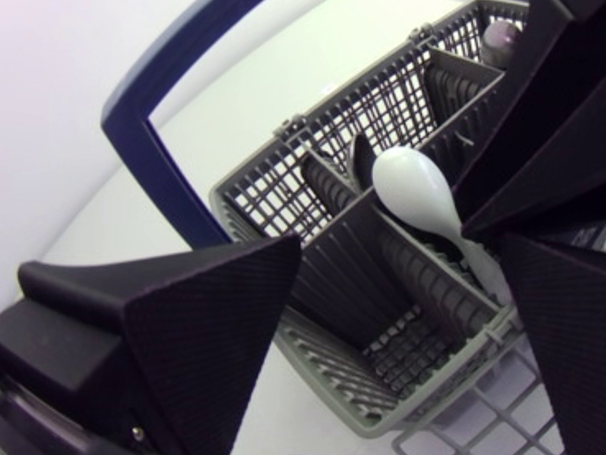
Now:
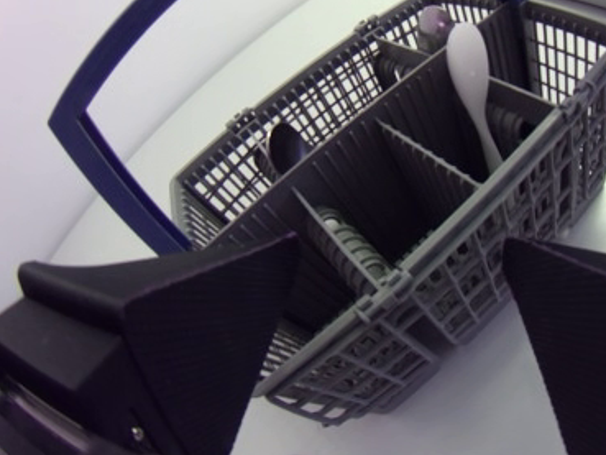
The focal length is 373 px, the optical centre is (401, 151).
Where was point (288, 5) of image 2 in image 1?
[302, 4]
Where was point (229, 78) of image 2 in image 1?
[239, 77]
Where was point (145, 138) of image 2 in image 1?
hidden
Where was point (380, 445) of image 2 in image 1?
out of view
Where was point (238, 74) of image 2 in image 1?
[250, 74]
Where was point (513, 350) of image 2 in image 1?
hidden
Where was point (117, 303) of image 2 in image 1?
on the gripper
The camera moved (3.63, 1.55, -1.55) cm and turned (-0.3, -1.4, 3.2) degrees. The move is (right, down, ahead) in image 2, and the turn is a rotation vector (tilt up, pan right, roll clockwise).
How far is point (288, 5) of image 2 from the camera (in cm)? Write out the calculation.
In image 1: (302, 4)
Lens distortion: too large to triangulate
Estimated depth ≈ 68.2 cm
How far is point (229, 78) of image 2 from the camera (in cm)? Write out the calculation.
In image 1: (239, 77)
Lens distortion: too large to triangulate
Estimated depth ≈ 55.6 cm
